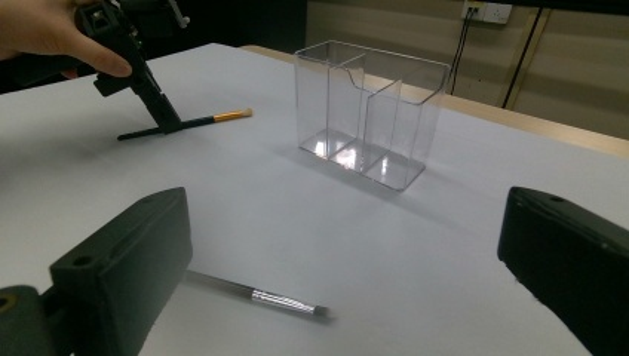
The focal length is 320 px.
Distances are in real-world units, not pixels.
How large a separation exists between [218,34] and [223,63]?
67.5 cm

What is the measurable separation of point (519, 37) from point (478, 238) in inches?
52.75

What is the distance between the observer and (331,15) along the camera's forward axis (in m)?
1.687

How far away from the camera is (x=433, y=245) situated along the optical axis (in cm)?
23.8

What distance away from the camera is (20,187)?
0.296 meters

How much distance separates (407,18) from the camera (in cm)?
145.7

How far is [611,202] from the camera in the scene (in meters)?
0.276

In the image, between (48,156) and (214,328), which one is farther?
(48,156)

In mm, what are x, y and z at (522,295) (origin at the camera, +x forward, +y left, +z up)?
(204, -133, -76)

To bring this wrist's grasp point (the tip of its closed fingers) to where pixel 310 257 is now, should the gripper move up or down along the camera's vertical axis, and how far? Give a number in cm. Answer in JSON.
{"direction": "down", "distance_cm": 5.1}

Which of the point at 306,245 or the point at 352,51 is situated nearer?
the point at 306,245

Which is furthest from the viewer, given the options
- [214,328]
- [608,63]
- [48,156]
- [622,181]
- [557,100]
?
[557,100]

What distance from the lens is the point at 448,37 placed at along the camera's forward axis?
54.59 inches

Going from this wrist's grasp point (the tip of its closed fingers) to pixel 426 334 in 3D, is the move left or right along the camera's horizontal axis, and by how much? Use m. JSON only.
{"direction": "right", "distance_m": 0.056}

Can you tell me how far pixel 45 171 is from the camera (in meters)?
0.317

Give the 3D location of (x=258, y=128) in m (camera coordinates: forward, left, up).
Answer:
(0.385, 0.065, 0.058)

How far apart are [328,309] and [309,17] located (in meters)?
1.843

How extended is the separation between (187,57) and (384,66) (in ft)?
1.487

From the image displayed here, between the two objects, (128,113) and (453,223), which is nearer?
(453,223)

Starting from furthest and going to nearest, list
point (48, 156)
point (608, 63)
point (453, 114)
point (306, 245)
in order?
1. point (608, 63)
2. point (453, 114)
3. point (48, 156)
4. point (306, 245)

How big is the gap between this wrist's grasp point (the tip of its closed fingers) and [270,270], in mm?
129

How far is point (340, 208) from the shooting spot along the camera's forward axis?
10.70 inches

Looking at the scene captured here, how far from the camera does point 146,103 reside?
0.339 metres

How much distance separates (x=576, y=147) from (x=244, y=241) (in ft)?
1.194

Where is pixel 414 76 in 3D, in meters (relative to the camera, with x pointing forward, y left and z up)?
(0.284, -0.089, 0.089)

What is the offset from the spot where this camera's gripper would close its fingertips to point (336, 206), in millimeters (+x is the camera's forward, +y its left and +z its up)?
(161, -10, -19)

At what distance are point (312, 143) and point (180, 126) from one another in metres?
0.162
